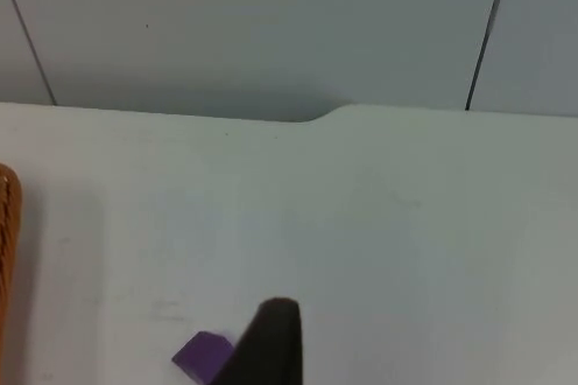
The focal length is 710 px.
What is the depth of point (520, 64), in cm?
62.8
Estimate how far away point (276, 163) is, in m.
0.636
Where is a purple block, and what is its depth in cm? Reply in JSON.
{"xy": [201, 357], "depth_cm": 50.3}
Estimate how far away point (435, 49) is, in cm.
62.0
